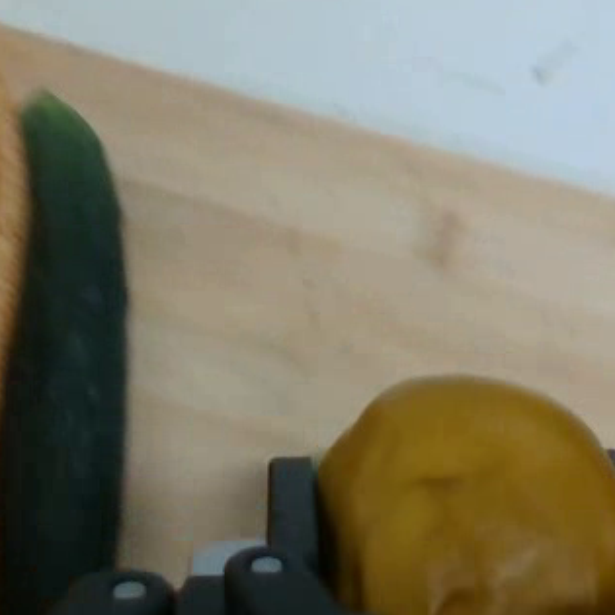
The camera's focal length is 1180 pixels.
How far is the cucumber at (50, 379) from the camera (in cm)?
34.1
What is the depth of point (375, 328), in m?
0.38
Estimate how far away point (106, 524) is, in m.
0.34
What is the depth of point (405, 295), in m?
0.38
